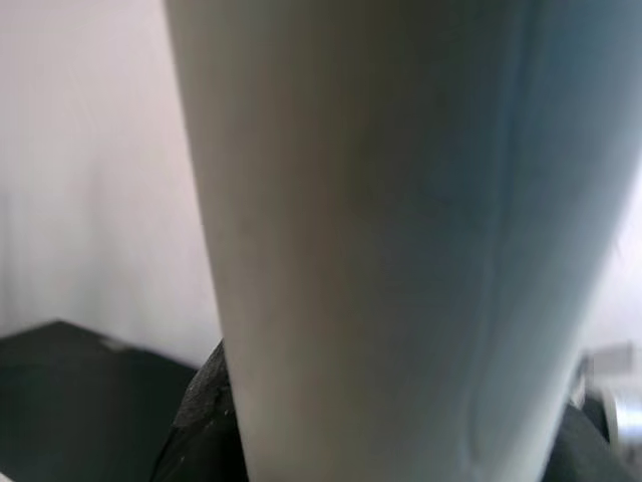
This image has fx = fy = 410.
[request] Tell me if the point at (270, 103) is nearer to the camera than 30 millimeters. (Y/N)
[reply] N
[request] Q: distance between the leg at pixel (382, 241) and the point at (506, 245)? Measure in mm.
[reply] 20 millimeters
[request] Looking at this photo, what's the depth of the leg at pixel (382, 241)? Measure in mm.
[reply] 57 millimeters
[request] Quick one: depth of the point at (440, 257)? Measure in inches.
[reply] 2.3 inches
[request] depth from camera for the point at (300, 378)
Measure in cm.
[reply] 6.2 centimeters
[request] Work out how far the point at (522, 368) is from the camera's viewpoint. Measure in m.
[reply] 0.065 meters
